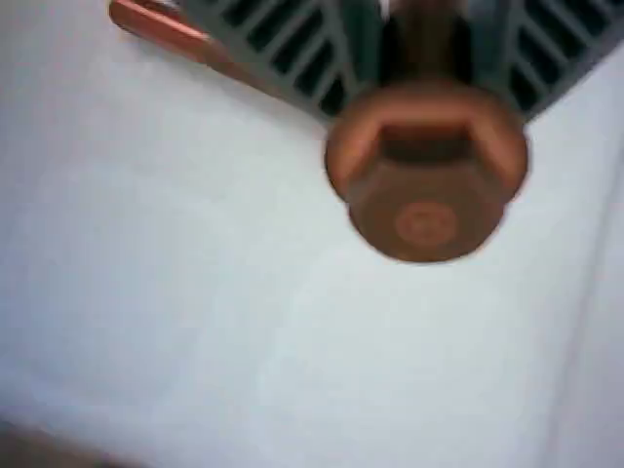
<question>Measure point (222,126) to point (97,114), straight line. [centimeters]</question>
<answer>5.9 cm</answer>
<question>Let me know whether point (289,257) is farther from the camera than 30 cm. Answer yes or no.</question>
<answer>No</answer>
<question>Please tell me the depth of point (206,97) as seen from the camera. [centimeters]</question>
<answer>20.1 cm</answer>
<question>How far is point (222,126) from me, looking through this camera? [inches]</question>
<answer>8.0 in</answer>
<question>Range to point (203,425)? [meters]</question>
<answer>0.248 m</answer>
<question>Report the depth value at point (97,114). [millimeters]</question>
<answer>205 mm</answer>
